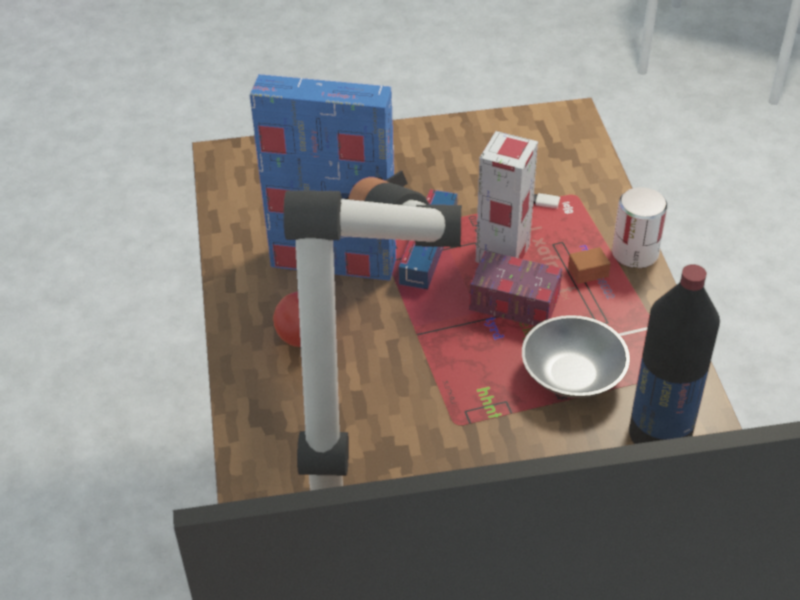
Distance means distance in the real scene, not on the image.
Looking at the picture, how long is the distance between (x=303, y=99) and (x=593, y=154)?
0.64 m

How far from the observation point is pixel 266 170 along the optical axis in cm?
182.7

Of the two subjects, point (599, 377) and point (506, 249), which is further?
point (506, 249)

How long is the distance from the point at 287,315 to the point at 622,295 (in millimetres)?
520

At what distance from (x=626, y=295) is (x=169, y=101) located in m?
1.99

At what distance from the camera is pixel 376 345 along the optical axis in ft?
6.08

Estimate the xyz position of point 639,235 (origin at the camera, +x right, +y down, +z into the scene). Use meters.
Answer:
(0.368, -0.099, 1.903)

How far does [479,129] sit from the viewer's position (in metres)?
2.21

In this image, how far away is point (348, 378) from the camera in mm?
1807

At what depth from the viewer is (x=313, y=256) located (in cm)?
135.5

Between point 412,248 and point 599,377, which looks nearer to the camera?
point 599,377

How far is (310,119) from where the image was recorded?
1.75 meters

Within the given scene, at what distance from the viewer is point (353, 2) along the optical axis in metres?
3.89

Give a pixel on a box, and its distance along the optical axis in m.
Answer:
[506, 196], 1.851 m

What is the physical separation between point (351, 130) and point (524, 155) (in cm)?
26.4

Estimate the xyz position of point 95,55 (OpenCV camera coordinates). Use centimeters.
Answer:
(-91.0, -73.1, 370.5)

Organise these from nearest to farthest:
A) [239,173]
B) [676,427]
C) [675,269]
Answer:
[676,427] < [239,173] < [675,269]

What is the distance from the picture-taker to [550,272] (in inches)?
73.68
